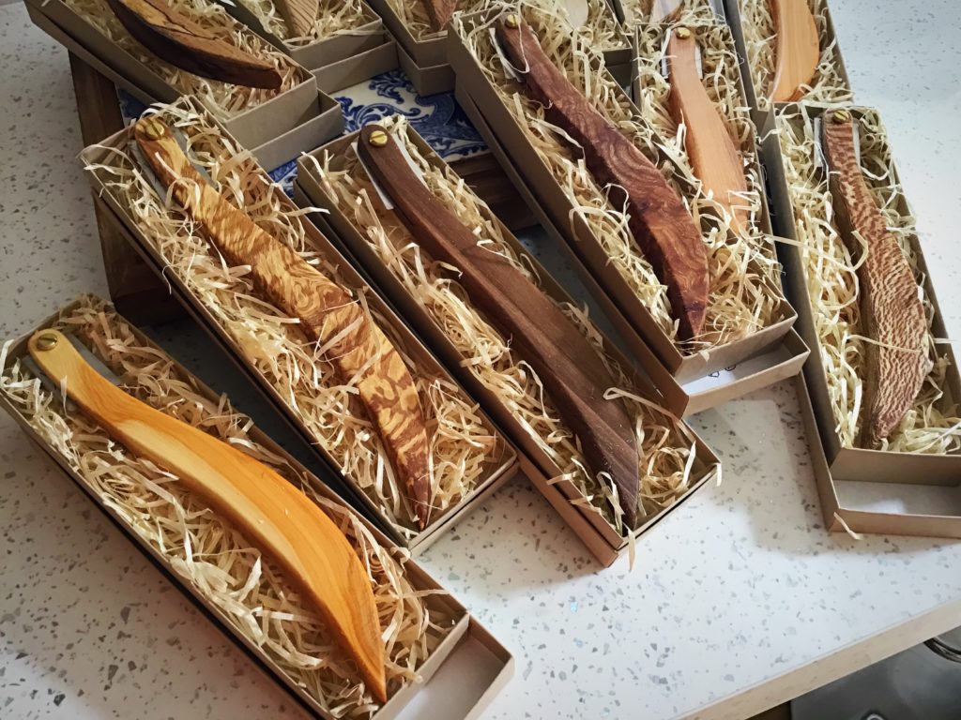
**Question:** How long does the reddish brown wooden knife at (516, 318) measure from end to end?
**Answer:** 21.0 centimeters

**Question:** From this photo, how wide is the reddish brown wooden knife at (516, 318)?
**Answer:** 2.4 centimeters

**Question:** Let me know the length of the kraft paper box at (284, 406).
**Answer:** 22.4 centimeters

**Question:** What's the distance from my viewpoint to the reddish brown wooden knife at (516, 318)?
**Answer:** 56.4 centimeters

